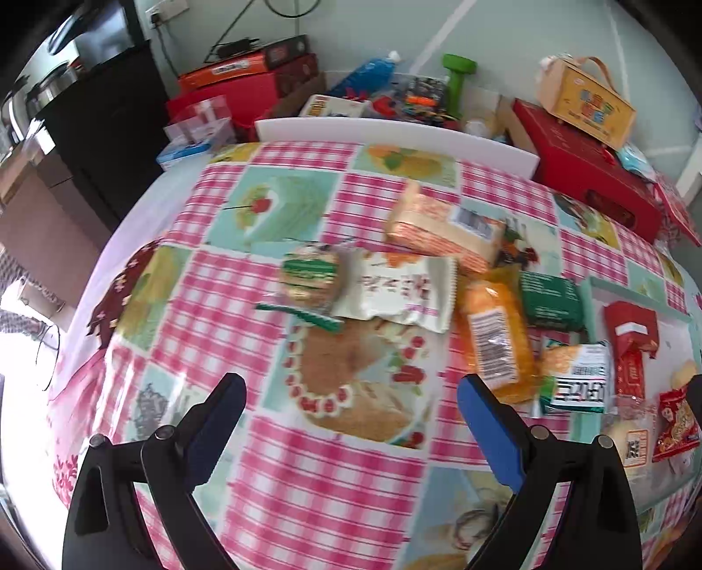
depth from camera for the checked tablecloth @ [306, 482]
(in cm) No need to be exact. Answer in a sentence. Measured from the camera, the checked tablecloth @ [306, 482] is 15 cm away.
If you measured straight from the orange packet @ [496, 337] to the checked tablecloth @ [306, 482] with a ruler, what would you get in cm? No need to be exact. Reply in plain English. Straight-line distance, the orange packet @ [496, 337] to the checked tablecloth @ [306, 482]: 16 cm.
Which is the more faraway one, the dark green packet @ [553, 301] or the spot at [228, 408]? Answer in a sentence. Of the pair the dark green packet @ [553, 301] and the spot at [228, 408], the one farther out is the dark green packet @ [553, 301].
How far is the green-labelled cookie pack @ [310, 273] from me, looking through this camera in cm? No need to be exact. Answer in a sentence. From the lens, the green-labelled cookie pack @ [310, 273] is about 20 cm away.
